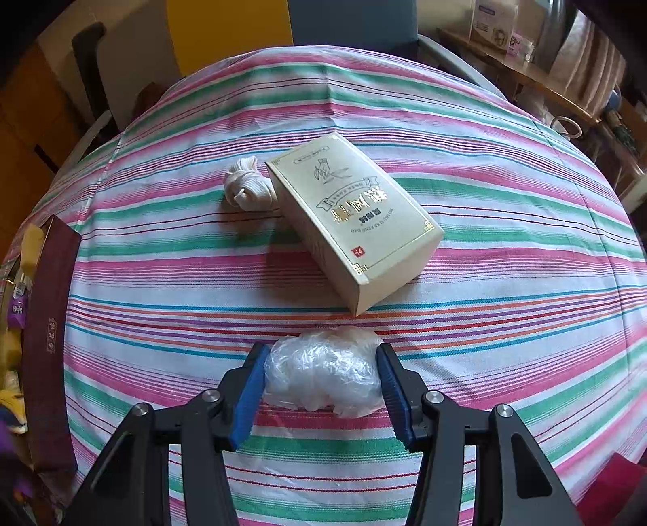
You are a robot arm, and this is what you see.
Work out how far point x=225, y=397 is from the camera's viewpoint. 7.8 centimeters
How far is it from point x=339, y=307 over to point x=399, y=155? 14.8 centimeters
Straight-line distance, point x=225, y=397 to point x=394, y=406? 6.3 centimeters
